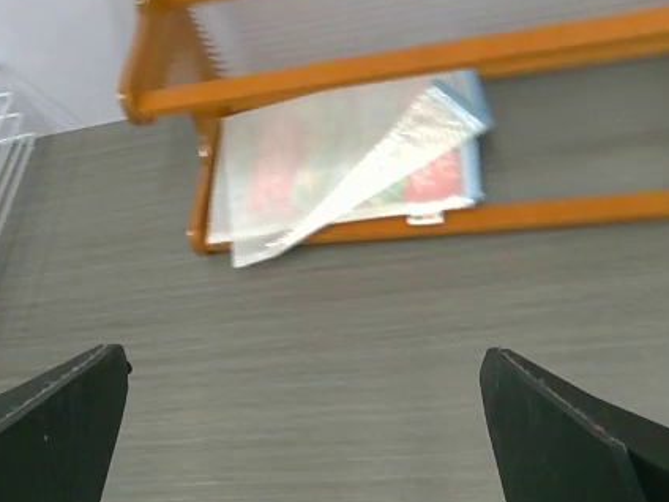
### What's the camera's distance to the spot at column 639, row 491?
The spot at column 639, row 491 sits about 3.1 inches away.

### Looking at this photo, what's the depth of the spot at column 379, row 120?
The camera is 21.7 inches from the spot at column 379, row 120.

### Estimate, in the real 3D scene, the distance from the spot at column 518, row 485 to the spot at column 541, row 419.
Approximately 0.8 inches.

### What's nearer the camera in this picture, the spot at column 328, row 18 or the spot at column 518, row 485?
Going with the spot at column 518, row 485.

